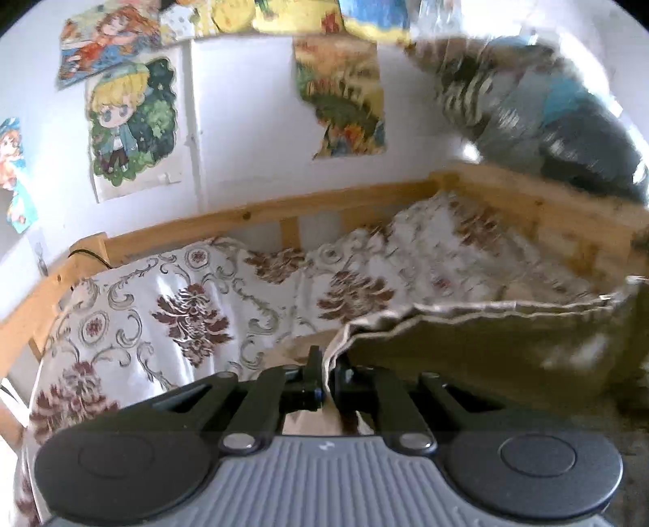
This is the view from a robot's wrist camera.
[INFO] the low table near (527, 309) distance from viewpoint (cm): Can't see any low table.
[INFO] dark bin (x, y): Can't see any dark bin.
[INFO] camera depth of the spot at pixel (387, 37) (cm): 69.8
[INFO] wooden bed rail pixel: (284, 211)
[INFO] white floral quilt in frame: Yes.
